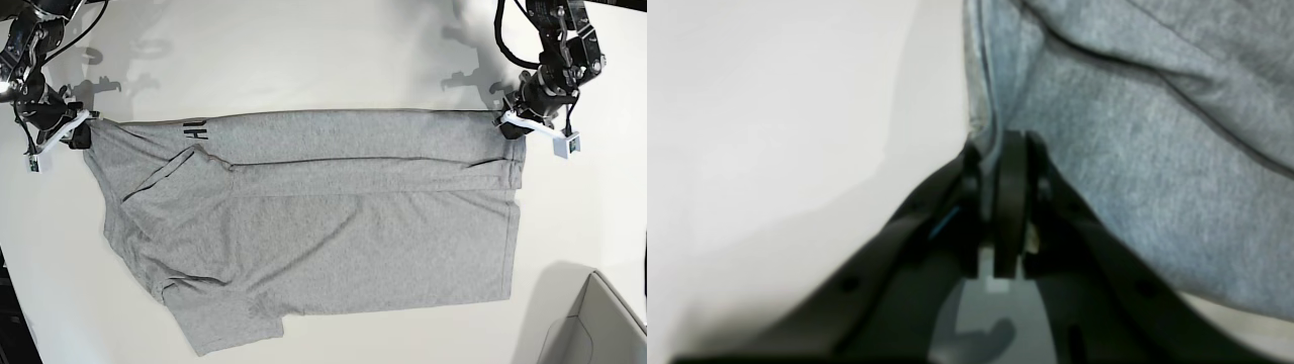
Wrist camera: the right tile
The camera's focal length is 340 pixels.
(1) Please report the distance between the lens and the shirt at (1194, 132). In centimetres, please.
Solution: Around 15.0 cm
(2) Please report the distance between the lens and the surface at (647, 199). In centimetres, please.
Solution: Around 12.2 cm
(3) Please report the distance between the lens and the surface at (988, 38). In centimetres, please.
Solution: Around 12.8 cm
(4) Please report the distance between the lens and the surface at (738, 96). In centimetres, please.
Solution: Around 12.9 cm
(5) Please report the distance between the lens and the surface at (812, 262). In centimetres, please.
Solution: Around 13.3 cm
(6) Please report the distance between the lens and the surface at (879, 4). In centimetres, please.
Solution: Around 13.6 cm
